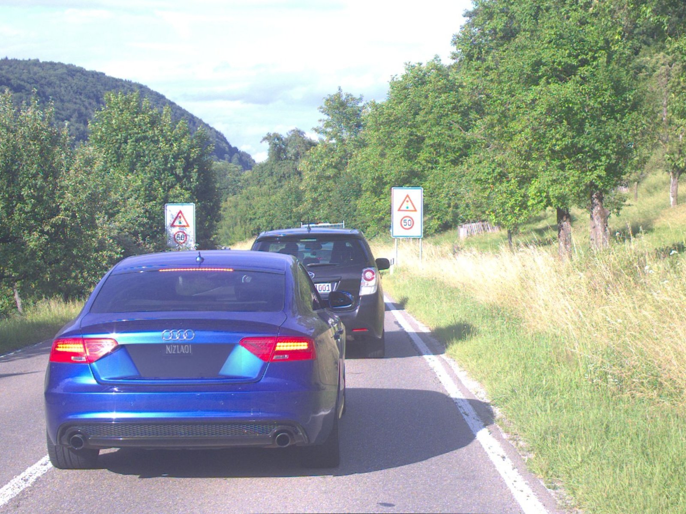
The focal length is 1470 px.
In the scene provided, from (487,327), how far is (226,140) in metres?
49.6

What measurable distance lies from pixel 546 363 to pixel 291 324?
738 centimetres

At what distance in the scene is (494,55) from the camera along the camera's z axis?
38.3 m

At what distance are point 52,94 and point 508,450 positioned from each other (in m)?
28.5

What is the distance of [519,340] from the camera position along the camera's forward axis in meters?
18.0

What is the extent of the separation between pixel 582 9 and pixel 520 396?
21.0m

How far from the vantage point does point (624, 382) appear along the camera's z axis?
11.9m

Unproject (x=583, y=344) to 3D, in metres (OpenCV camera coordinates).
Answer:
(2.41, 0.87, 14.65)

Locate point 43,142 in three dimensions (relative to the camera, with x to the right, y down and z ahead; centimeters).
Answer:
(-757, -289, 3728)

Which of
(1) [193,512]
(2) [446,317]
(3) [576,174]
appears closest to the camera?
(1) [193,512]

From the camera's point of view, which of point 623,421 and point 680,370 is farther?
point 680,370

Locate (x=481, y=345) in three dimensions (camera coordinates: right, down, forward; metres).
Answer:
(1.71, 1.09, 18.14)

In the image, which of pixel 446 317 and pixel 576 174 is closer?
pixel 446 317

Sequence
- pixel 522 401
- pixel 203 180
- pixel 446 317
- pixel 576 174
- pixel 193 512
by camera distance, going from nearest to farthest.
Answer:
pixel 193 512, pixel 522 401, pixel 446 317, pixel 576 174, pixel 203 180

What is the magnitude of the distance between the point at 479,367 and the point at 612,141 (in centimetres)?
1644

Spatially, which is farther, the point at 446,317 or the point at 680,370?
the point at 446,317

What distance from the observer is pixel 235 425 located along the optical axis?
8.24 m

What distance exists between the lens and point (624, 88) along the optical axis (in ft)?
102

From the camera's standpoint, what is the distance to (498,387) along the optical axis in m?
14.1

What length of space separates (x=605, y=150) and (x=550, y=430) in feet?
73.0

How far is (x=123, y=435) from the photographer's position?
838 centimetres

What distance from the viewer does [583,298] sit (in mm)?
19102

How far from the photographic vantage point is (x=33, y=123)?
3718 centimetres
